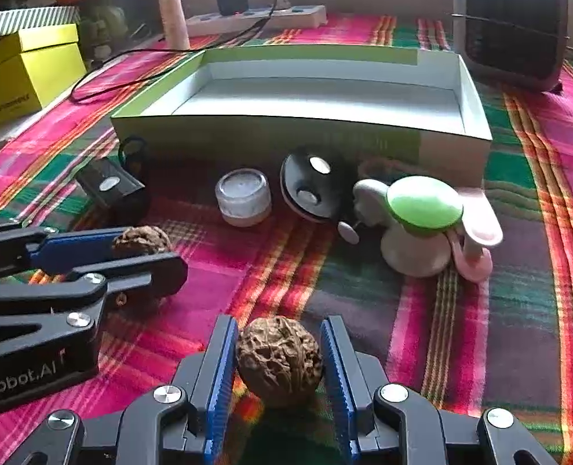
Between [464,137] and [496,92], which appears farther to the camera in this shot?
[496,92]

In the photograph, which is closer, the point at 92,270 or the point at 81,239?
the point at 92,270

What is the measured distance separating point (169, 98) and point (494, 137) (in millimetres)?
262

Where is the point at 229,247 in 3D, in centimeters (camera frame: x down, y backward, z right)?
(0.7, -17.3, -2.8)

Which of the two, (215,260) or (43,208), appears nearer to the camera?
(215,260)

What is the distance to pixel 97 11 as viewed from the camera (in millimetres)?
512

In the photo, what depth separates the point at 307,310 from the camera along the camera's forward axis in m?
0.142

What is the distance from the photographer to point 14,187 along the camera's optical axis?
0.844 feet

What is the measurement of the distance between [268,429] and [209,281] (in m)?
0.074

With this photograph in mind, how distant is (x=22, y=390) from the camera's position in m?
0.065

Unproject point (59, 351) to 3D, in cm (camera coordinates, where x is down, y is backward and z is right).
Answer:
(3.2, -7.7, -6.0)

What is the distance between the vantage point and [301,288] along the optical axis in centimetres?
15.1

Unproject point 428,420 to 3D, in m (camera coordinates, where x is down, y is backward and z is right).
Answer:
(0.042, -0.067, 0.032)

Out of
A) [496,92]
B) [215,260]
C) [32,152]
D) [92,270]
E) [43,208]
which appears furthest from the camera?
[32,152]

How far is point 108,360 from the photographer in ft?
0.437

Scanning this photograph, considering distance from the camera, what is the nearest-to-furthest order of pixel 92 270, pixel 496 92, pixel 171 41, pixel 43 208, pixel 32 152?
pixel 92 270 → pixel 43 208 → pixel 496 92 → pixel 32 152 → pixel 171 41

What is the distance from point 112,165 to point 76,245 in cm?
8.0

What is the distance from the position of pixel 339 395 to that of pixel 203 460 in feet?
0.128

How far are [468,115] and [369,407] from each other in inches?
8.52

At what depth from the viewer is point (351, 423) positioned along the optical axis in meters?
0.072

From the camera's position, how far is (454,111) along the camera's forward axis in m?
0.246

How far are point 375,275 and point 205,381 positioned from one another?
0.092m

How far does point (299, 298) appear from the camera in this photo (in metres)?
0.147
